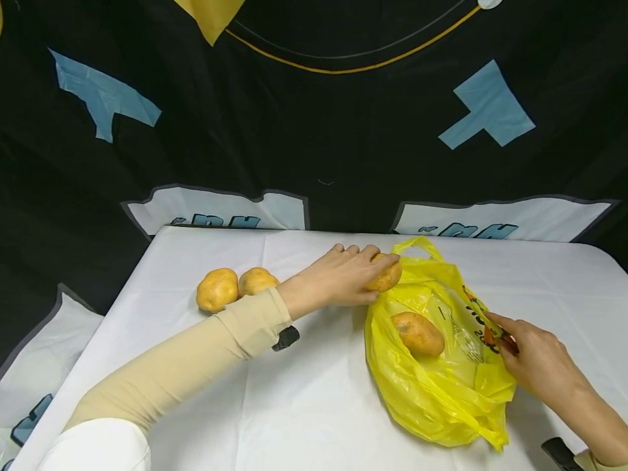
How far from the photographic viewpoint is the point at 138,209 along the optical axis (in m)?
0.63

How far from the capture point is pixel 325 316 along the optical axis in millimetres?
558

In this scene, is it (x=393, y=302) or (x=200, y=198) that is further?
(x=200, y=198)

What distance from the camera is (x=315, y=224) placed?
2.306 feet

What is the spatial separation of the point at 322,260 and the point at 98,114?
15.47 inches

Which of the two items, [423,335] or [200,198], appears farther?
[200,198]

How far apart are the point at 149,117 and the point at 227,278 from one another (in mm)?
313

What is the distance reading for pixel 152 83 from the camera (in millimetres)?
448

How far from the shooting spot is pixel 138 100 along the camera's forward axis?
0.47 m

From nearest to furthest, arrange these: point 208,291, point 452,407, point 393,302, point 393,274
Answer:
point 452,407, point 393,274, point 208,291, point 393,302

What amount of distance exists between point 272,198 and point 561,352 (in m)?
0.53

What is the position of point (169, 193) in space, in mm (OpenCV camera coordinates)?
(-297, -96, 652)

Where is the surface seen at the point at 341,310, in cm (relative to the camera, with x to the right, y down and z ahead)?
(4.8, 14.8, 56.7)

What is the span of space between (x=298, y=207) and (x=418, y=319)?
0.34 m

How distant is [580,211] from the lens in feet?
2.12

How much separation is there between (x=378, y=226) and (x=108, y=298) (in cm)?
53.5

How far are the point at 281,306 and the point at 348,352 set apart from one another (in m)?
0.22

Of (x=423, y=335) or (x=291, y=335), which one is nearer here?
(x=291, y=335)

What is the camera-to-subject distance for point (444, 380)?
14.82 inches

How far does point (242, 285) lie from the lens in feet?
1.80

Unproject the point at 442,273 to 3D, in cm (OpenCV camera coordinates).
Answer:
(23.2, 7.8, 58.0)

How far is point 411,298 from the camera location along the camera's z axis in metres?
0.58

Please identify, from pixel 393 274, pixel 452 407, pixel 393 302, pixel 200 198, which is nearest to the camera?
pixel 452 407
